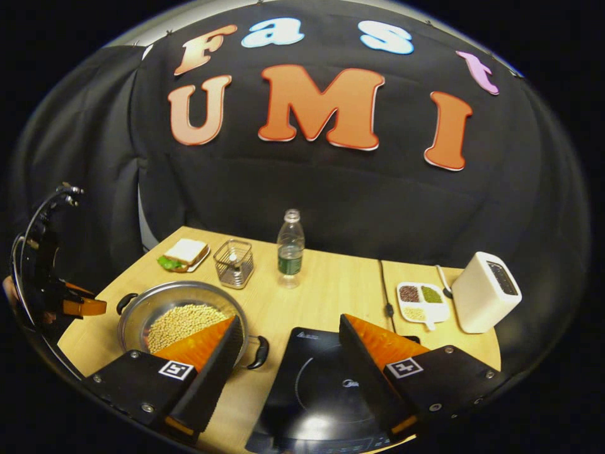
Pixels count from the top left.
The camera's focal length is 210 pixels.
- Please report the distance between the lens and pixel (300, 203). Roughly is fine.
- 27 inches
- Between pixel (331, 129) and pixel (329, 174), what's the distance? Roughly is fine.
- 6 inches
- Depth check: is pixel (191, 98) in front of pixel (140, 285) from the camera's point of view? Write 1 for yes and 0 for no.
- 0
